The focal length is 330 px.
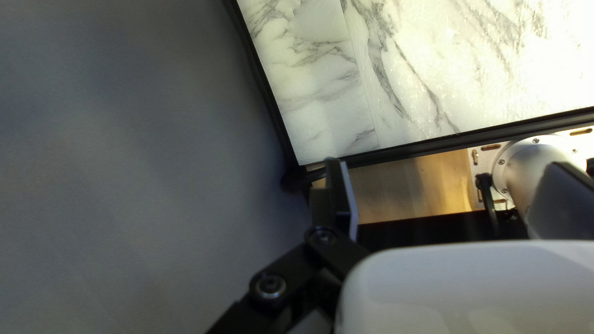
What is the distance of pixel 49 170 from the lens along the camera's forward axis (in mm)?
268

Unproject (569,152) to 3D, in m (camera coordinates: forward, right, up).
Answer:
(0.489, 0.398, 0.034)

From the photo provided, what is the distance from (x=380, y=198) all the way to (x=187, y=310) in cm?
40.8

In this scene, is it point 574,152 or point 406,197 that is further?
point 406,197

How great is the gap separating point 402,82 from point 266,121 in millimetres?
246

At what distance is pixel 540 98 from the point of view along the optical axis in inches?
19.07

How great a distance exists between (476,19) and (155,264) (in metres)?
0.511

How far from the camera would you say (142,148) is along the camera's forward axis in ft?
1.169

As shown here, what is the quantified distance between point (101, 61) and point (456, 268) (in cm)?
36.9

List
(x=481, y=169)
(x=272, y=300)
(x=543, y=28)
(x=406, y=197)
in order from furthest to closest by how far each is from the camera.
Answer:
(x=406, y=197) > (x=481, y=169) > (x=543, y=28) > (x=272, y=300)

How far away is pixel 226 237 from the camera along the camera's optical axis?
0.461 metres

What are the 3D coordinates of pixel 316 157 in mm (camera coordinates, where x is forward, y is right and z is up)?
(631, 35, 33)

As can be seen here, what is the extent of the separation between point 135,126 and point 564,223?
0.361 metres

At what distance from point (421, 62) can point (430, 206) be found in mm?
269

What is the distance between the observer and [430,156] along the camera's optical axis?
1.901 ft

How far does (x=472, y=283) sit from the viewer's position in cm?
6.8

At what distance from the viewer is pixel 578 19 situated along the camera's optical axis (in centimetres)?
42.9

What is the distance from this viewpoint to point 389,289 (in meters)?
0.069

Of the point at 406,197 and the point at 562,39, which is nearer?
the point at 562,39

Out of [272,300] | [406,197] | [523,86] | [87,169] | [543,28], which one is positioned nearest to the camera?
[272,300]

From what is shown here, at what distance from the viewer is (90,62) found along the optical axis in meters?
0.318

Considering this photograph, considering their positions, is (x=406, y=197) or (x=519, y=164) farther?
(x=406, y=197)

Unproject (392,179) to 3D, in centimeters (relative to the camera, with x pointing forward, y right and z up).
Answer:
(62.2, 17.4, -0.9)
